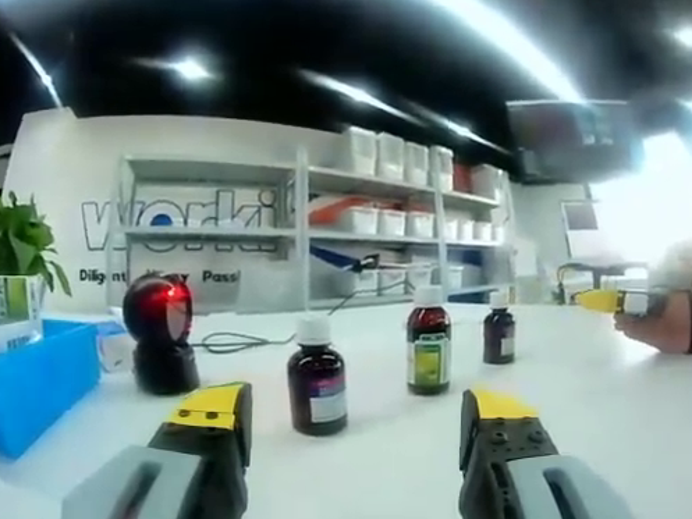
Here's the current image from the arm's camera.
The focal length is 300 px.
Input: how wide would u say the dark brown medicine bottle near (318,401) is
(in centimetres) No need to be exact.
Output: 4
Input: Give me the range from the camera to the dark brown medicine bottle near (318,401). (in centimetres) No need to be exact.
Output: 21
